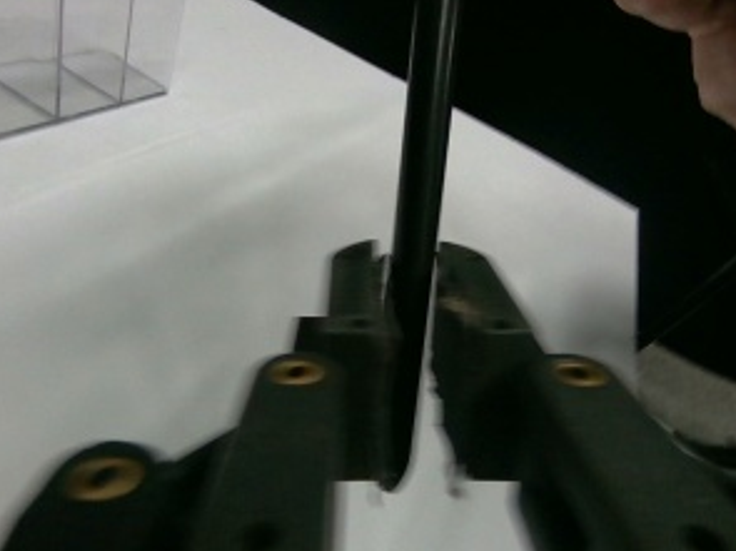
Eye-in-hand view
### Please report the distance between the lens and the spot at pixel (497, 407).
78 millimetres

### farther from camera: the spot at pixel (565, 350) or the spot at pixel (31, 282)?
the spot at pixel (565, 350)

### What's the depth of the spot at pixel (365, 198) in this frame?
322 millimetres

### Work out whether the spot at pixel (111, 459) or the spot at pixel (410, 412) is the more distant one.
the spot at pixel (410, 412)

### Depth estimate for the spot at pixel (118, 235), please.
224 millimetres

